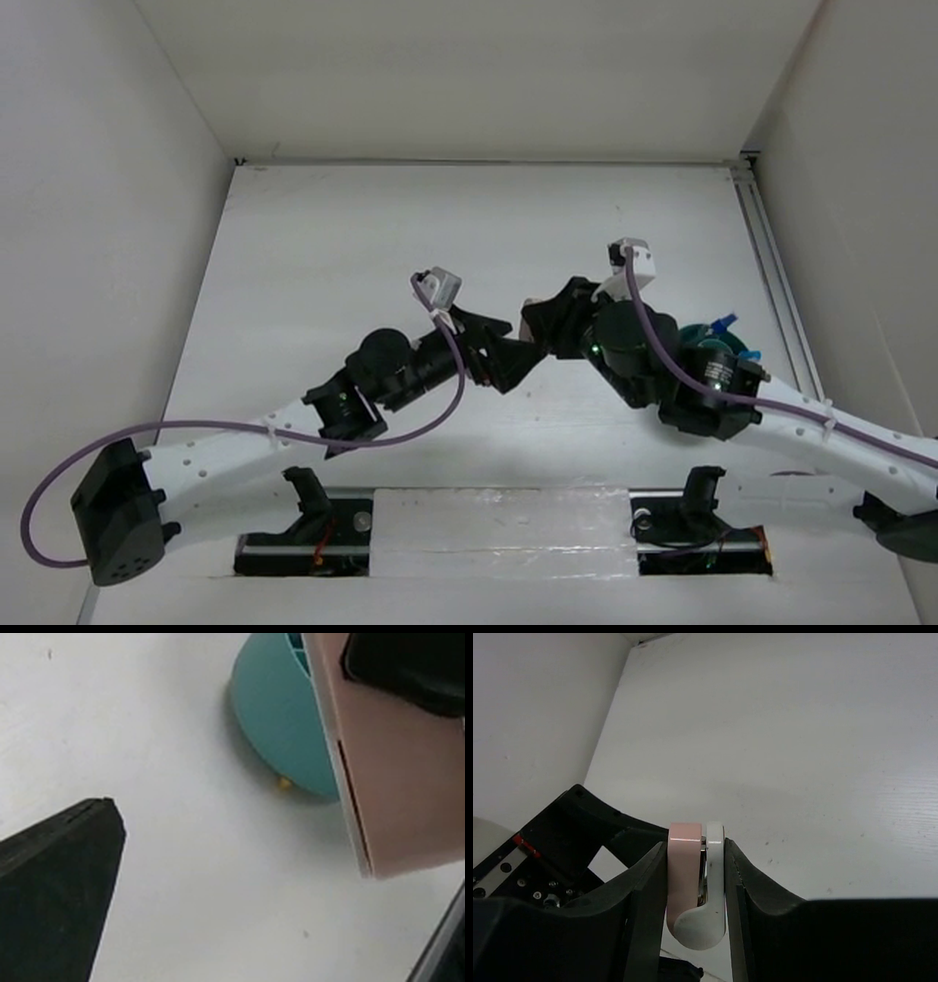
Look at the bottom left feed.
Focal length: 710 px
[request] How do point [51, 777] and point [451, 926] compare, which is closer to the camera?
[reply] point [51, 777]
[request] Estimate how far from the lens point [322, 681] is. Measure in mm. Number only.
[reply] 123
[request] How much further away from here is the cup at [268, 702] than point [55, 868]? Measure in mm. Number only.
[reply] 339
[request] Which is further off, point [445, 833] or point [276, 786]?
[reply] point [276, 786]
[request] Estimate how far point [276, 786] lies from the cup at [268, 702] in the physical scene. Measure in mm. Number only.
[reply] 66
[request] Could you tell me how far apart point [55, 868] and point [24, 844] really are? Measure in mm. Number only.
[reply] 7
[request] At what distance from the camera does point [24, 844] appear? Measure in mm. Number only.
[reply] 122
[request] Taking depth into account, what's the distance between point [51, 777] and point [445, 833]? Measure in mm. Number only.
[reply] 330
